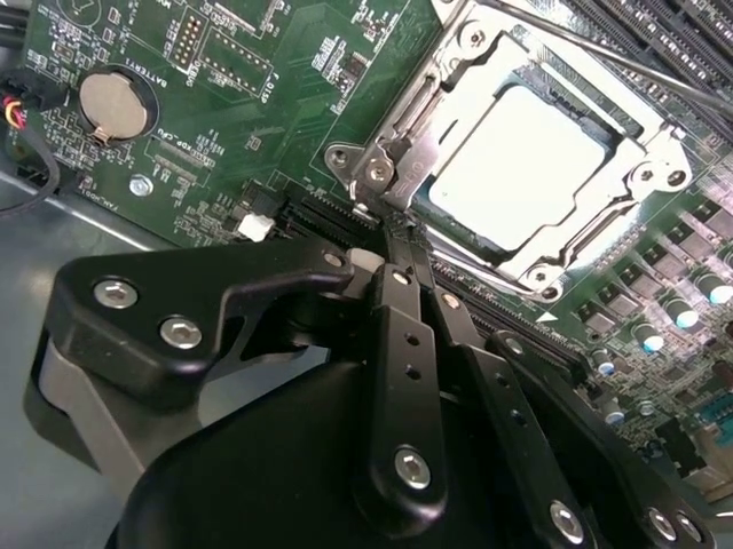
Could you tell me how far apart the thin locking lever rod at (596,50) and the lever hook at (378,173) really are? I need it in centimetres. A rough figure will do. about 7 cm
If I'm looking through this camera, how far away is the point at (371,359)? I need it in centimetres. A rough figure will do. about 9 cm
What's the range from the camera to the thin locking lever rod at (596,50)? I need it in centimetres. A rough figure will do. about 13 cm
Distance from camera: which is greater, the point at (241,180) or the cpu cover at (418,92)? the point at (241,180)
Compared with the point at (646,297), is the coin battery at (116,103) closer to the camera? yes
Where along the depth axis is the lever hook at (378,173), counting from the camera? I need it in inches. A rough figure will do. about 6 in
